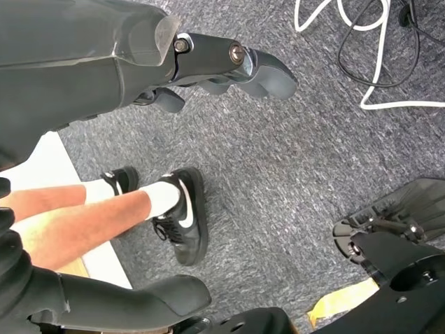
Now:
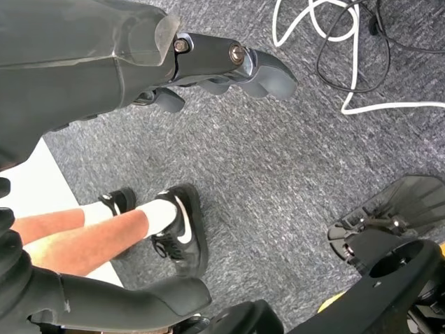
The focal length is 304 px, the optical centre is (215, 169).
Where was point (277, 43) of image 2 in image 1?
[298, 27]
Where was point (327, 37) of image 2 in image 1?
[352, 25]
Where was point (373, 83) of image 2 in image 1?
[397, 78]
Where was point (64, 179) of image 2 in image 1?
[66, 153]
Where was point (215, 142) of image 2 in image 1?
[224, 127]
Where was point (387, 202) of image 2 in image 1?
[399, 203]
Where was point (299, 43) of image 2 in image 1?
[322, 30]
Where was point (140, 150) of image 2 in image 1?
[145, 130]
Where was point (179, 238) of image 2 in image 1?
[180, 222]
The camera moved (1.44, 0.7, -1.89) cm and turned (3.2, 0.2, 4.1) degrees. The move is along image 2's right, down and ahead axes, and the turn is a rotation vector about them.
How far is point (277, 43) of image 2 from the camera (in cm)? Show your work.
In image 1: (298, 27)
Lens distortion: small
With the camera's turn undone = (298, 27) rotated by (-3.2, -0.2, -4.1) degrees = (285, 42)
Disparity in x = 285 - 277 = 8 px, too small to triangulate
Depth: about 64.5 cm
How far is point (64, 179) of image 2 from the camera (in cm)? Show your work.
In image 1: (66, 153)
Lens distortion: small
With the camera's turn undone = (66, 153) rotated by (-3.2, -0.2, -4.1) degrees = (65, 181)
Disparity in y = 181 - 179 = 2 px, too small to triangulate
Depth: about 130.5 cm
